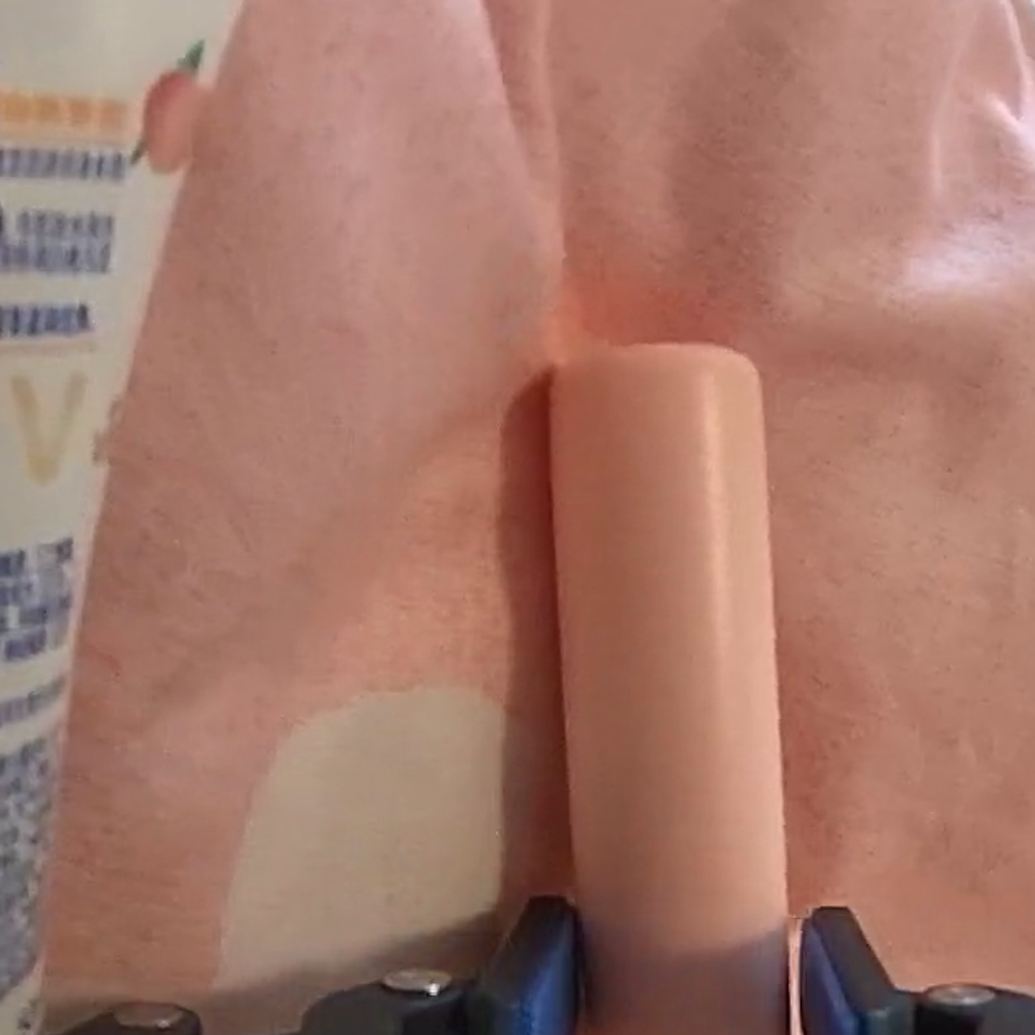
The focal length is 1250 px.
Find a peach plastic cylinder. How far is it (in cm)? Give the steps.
Position in the image: (668, 688)
Opposite edges: (569, 799), (782, 789)
Size in pixels = sqrt((782 - 569)^2 + (799 - 789)^2) = 213 px
Actual size: about 2.2 cm
Depth = focal length * actual size / size in pixels = 1250 * 2.2 / 213 = 12.9 cm
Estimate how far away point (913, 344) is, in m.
0.17
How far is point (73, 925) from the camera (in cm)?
9.9
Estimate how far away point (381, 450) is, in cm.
11.3
